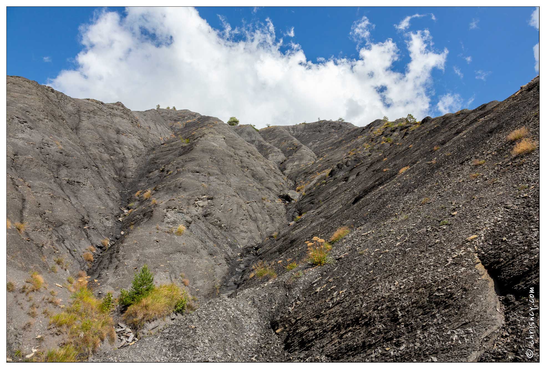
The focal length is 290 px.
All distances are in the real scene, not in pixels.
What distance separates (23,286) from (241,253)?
54.3ft

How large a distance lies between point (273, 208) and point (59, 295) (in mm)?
24136

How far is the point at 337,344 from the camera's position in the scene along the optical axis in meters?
10.6

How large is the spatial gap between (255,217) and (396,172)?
15.8m

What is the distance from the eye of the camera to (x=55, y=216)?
22.7 metres

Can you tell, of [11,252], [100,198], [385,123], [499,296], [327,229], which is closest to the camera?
[499,296]

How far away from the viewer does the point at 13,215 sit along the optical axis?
19.6 metres

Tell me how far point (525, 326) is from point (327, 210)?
21.2 meters

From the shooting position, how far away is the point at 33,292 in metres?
14.2

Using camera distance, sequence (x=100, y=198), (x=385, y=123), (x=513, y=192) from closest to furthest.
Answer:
(x=513, y=192) → (x=100, y=198) → (x=385, y=123)

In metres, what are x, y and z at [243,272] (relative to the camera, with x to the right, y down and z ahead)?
(-2.49, 7.36, 24.30)

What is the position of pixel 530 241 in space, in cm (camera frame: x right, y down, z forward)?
(868, 191, 973)

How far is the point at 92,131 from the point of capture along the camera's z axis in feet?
132

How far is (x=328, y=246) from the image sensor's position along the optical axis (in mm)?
18625

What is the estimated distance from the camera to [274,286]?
1641 centimetres

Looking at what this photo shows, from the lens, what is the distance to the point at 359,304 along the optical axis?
11.6m

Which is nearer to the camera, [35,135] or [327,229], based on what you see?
[327,229]

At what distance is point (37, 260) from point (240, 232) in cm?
1683

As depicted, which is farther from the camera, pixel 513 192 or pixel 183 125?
pixel 183 125

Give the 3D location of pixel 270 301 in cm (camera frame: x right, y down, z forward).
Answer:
(-13, 615, 1520)

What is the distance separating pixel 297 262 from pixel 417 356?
1111 cm

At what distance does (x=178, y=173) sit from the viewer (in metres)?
36.2

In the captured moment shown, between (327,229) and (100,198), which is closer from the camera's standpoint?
(327,229)
